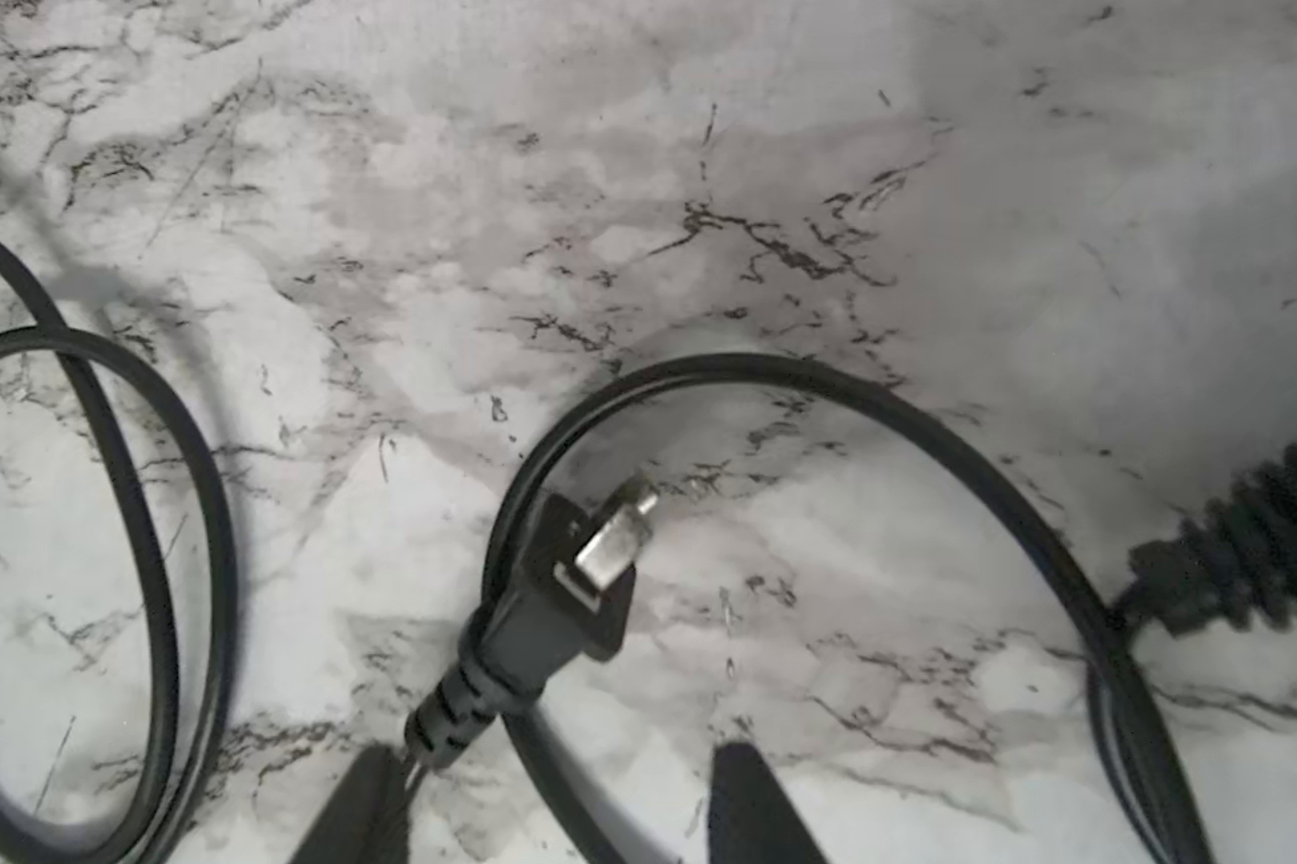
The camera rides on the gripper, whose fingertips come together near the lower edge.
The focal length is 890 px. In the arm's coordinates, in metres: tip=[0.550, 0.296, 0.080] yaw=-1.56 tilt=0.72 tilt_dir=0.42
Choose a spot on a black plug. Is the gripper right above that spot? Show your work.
Black plug: at (556, 613)
Spot straight below the gripper: (683, 687)
Gap right in the image: about -0.014 m
Gap up in the image: about 0.013 m
Image right, in the arm's axes = (cos(yaw), sin(yaw)) = (cos(-1.56), sin(-1.56)) = (0.011, -1.000)
Image up, in the arm's axes = (-sin(yaw), cos(yaw)) = (1.000, 0.011)
Move = gap right * image right + gap up * image up = -0.014 * (0.011, -1.000) + 0.013 * (1.000, 0.011) = (0.013, 0.014) m
New position = tip + move = (0.550, 0.296) + (0.013, 0.014) = (0.563, 0.310) m
Length of the move = sqrt(0.013^2 + 0.014^2) = 0.019 m
Lined up (within 0.02 m)? 0.019 < 0.02, so yes
